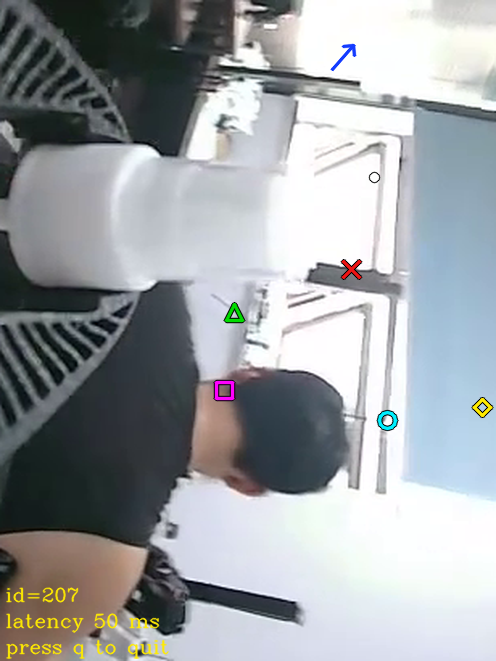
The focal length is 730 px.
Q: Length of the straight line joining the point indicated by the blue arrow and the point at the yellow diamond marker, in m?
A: 1.60
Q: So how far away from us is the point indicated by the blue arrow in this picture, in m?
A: 2.96
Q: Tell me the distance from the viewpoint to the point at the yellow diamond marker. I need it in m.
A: 2.27
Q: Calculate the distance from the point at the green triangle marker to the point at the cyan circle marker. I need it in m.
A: 0.65
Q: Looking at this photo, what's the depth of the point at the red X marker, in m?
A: 2.58
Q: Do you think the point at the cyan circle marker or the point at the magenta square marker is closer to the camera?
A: point at the magenta square marker
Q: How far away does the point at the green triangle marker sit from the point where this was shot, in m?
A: 2.59
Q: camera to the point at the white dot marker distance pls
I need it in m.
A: 2.87
